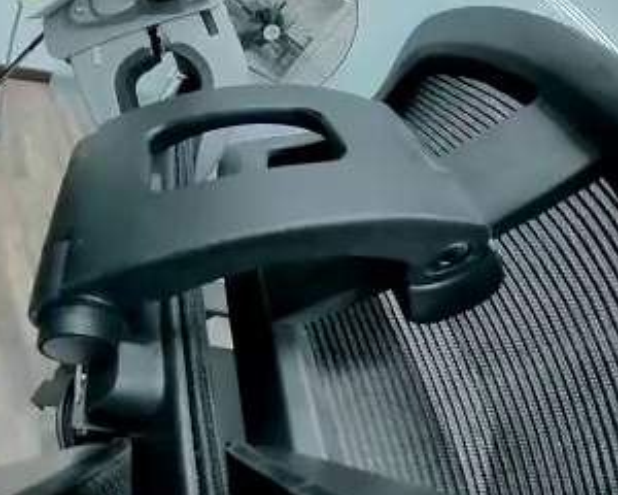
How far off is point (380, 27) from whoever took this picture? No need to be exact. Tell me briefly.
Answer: Depth: 145 cm.
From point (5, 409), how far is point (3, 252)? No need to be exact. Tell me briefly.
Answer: roughly 57 cm
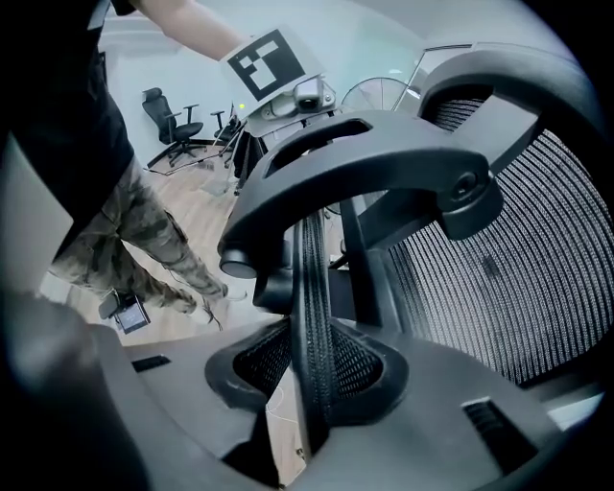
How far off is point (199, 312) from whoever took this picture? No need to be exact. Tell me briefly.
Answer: Depth: 78 cm.
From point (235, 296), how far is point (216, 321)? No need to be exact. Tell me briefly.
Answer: roughly 21 cm
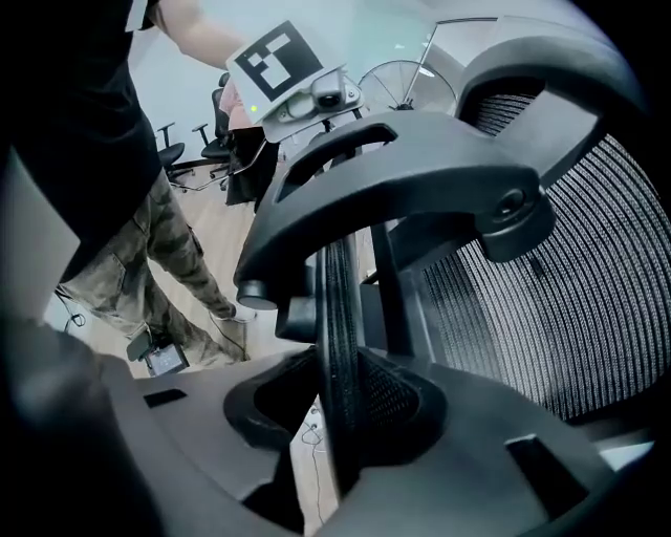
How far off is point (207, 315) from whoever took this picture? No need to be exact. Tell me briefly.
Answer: Depth: 86 cm.
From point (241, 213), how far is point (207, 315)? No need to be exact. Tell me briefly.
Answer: roughly 93 cm
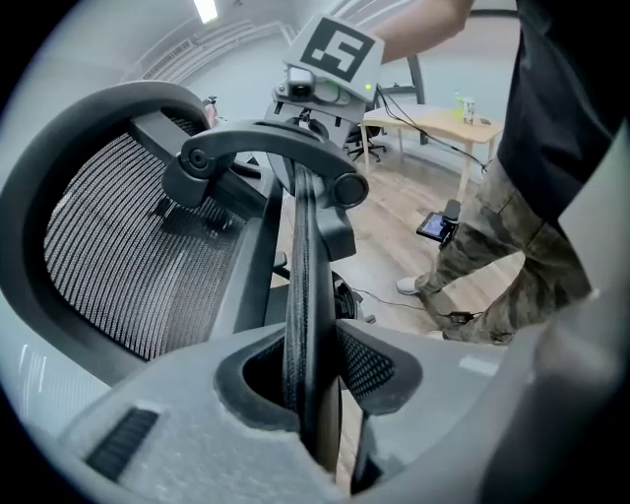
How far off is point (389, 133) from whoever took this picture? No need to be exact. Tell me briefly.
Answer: Depth: 233 cm.
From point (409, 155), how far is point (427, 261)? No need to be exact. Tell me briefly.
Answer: roughly 171 cm
